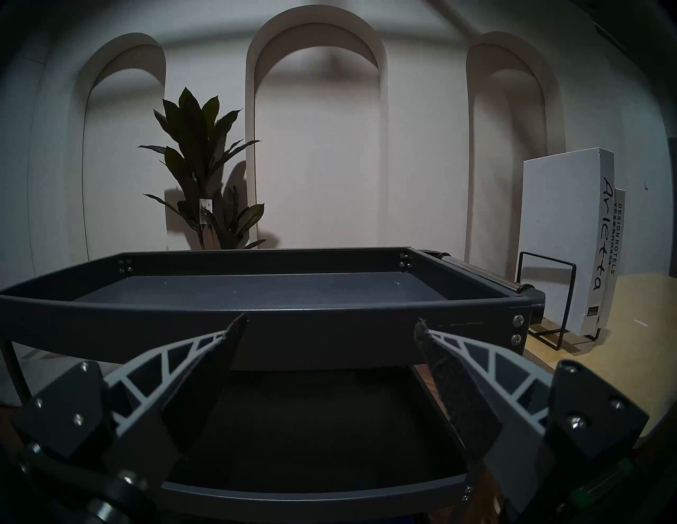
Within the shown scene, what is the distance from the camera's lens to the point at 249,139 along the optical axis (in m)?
1.451

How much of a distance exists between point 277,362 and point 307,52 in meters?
1.864

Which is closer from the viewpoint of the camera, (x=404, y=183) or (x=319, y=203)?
(x=404, y=183)

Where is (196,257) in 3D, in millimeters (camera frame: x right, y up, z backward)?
(-297, 6, -548)

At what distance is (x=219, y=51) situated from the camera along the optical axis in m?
1.258

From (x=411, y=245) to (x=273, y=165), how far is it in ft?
3.201

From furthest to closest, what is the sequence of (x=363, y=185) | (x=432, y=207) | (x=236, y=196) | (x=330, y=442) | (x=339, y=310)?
(x=363, y=185) > (x=432, y=207) > (x=236, y=196) > (x=330, y=442) > (x=339, y=310)

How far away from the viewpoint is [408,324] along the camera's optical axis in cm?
22.1

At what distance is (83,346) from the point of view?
0.220 m

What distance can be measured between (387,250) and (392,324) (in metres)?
0.363

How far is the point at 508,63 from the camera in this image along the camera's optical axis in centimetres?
150.4

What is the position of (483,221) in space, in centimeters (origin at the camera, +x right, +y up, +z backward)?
(104.5, 26.6, -169.4)

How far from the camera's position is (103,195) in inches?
59.94

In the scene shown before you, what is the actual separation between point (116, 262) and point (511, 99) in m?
2.330

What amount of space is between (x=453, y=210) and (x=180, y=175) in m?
1.483

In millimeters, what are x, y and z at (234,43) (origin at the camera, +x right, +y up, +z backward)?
(-549, 1226, -1254)

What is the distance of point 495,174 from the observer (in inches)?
64.69

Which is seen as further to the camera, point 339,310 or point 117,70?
point 117,70

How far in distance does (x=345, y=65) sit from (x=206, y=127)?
0.984 m

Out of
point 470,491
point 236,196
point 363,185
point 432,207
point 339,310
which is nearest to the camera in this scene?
point 339,310

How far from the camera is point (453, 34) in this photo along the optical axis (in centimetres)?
129.7

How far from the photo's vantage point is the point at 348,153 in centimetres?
158.0

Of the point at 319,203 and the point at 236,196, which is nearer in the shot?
the point at 236,196
